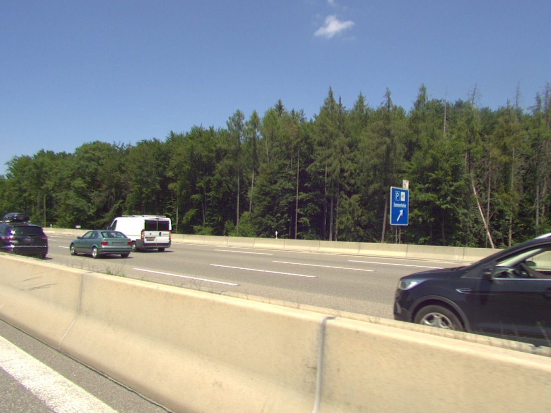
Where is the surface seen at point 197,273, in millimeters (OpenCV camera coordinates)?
(-2797, 2370, 15422)

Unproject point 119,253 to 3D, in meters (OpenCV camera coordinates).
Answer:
(-6.91, 2.05, 19.19)

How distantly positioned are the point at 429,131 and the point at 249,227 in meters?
33.2

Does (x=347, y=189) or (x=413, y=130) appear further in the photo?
(x=347, y=189)

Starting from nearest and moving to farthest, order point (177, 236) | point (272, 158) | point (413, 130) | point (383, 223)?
point (177, 236), point (413, 130), point (383, 223), point (272, 158)

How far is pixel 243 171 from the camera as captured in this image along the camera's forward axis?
3076 inches

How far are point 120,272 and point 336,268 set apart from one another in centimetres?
876

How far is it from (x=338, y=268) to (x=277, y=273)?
13.4ft

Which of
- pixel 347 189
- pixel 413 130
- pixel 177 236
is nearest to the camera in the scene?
pixel 177 236

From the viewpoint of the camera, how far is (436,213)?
5007cm

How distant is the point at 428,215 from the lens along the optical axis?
4756 cm

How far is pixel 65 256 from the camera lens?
17774 mm

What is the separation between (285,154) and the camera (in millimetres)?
75446

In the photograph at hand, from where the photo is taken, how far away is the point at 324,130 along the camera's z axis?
201 ft

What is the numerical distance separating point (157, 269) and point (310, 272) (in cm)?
597

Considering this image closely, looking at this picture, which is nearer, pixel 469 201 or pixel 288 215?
pixel 469 201

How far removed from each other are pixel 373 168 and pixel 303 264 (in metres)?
40.8

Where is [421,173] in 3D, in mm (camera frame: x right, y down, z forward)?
(18084, -3942, 50782)

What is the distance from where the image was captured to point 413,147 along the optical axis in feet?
189

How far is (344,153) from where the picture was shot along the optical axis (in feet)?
223

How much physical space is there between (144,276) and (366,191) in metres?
50.7

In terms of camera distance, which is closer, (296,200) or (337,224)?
(337,224)

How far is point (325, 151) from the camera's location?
6198 centimetres
